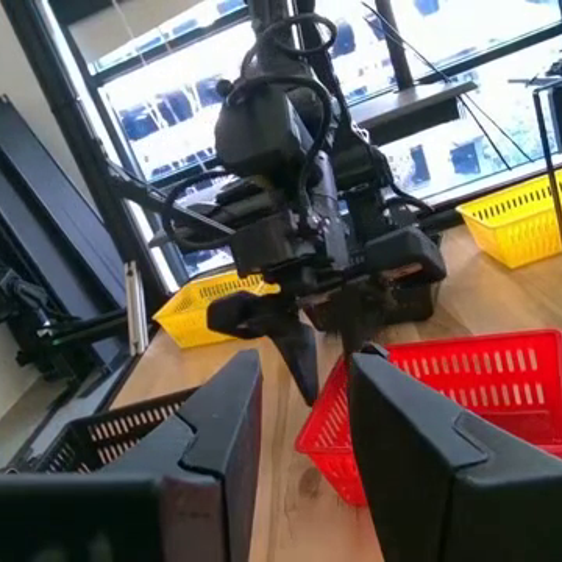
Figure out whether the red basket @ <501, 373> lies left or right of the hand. right
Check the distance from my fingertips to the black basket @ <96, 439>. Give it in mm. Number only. 404
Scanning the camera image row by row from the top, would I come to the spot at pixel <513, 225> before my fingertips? yes
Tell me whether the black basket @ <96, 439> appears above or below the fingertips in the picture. below
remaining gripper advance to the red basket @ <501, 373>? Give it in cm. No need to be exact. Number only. 20
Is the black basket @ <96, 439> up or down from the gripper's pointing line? down
